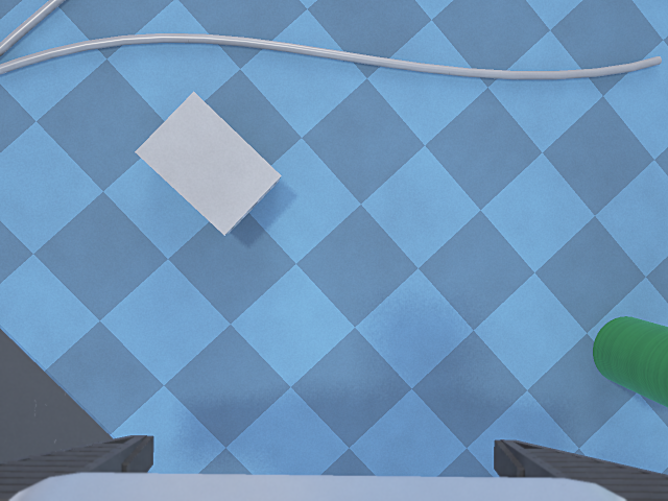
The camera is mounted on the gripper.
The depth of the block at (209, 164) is 23.8 cm.
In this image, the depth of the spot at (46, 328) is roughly 27.4 cm.
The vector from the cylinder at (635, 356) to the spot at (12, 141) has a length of 29.0 cm.
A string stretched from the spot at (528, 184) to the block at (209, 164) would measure 15.4 cm.
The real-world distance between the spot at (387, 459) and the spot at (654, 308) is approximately 15.4 cm.
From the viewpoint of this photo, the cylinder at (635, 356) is 27.1 cm away.
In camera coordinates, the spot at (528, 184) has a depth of 29.6 cm.
